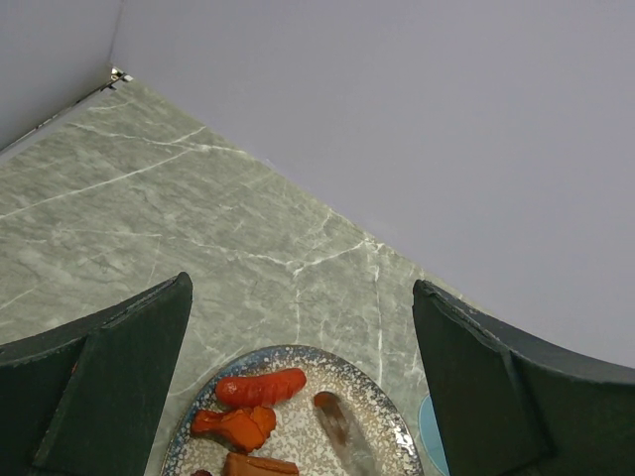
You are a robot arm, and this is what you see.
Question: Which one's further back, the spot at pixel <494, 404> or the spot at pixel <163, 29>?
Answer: the spot at pixel <163, 29>

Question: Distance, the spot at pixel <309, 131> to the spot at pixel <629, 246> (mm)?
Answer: 498 mm

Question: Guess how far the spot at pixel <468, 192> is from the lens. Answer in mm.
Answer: 563 mm

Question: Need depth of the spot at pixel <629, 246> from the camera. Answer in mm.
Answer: 563 mm

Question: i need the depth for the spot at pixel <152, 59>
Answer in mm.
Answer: 529 mm

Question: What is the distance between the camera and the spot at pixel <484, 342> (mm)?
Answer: 87 mm

